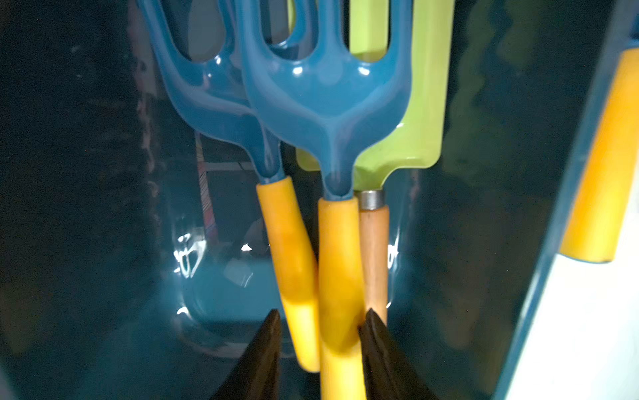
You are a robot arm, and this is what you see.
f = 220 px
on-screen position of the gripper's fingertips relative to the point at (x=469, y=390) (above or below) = Above.
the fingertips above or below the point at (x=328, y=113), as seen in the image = Below.
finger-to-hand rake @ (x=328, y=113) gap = 0.082 metres.
